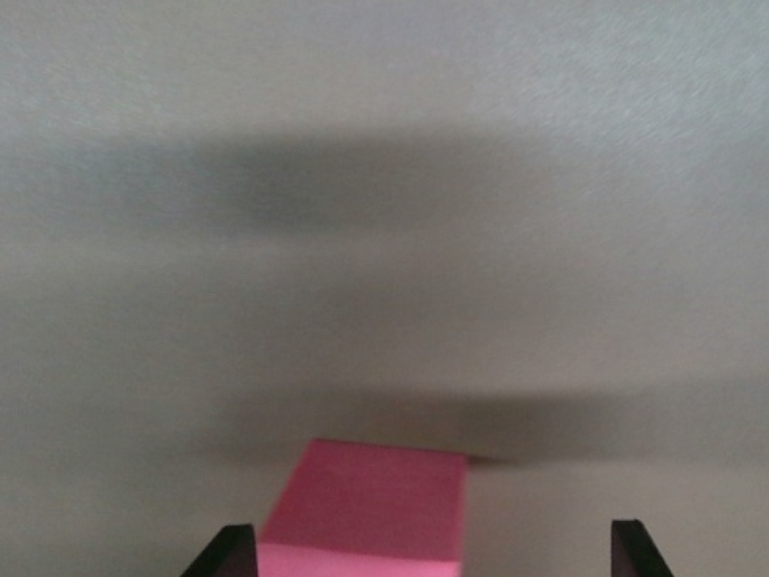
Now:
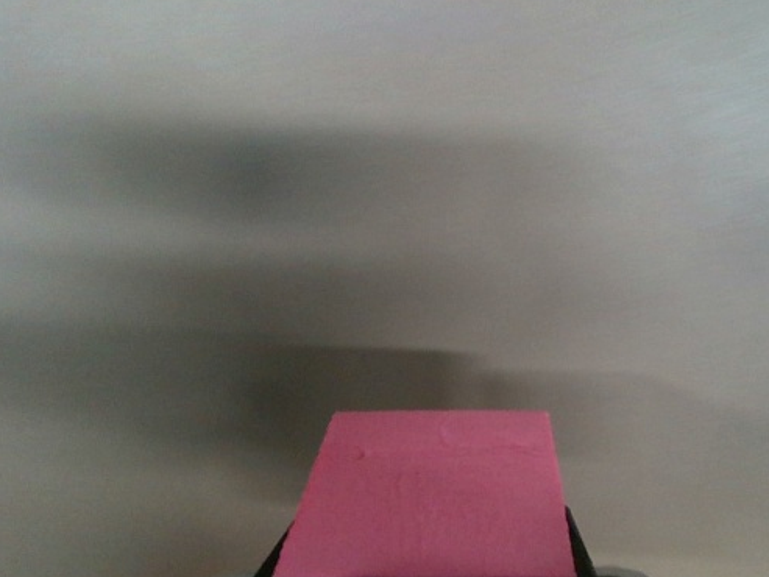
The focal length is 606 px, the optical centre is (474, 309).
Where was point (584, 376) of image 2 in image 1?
out of view
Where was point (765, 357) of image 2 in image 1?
[127, 390]
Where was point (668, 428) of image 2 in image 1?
[73, 466]
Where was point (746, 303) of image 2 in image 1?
[90, 342]
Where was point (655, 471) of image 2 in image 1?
[80, 508]
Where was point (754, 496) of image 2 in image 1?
[174, 519]
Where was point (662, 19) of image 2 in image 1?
out of view
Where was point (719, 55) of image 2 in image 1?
out of view
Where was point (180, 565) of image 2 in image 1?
out of view
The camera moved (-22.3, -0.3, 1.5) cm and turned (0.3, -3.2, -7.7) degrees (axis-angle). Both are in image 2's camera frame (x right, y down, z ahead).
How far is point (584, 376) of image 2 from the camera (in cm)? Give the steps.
In image 1: out of view, so can't triangulate
Depth by eye ~ 22.5 cm
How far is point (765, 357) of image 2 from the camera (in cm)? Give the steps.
In image 1: (127, 390)
Lens distortion: small
With the camera's turn undone = (127, 390) rotated by (-0.3, 3.2, 7.7) degrees = (163, 347)
Shift in x = 163 - 765 = -602 px
Pixels from centre = 163 - 474 = -311 px
Depth = (focal length * move right - pixels from centre * move ahead) / shift = (606 * (-22.3) - (-311) * 1.5) / (-602) = (-13513.8 - (-466.5)) / (-602) = -13047.3 / (-602) = 21.7 cm
